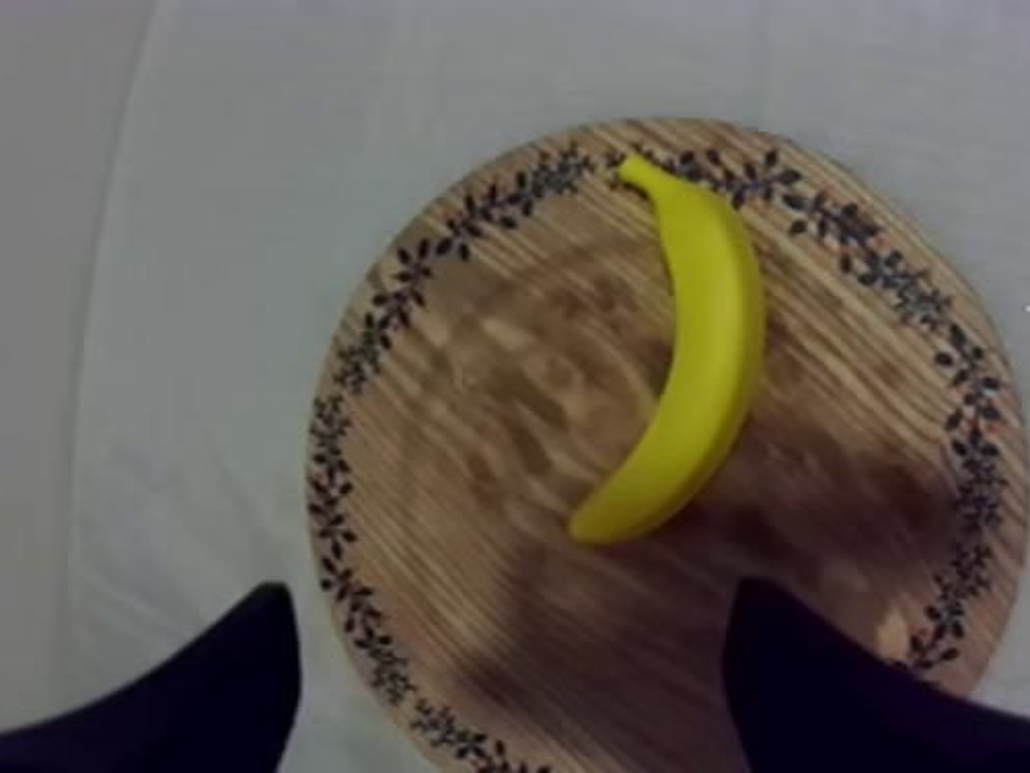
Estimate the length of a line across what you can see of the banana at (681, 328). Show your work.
Real size ≈ 13.8 cm
Endpoints: (653, 528), (701, 188)
Size in pixels = √((701 - 653)² + (528 - 188)²) = 343 px
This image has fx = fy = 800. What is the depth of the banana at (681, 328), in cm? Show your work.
Depth = focal length · real size / size in pixels = 800 · 13.8 / 343 = 32.2 cm
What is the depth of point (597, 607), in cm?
34.7
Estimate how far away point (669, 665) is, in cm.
33.3
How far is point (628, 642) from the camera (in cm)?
34.2
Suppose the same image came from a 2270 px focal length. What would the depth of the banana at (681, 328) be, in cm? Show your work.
Depth = focal length · real size / size in pixels = 2270 · 13.8 / 343 = 91.3 cm
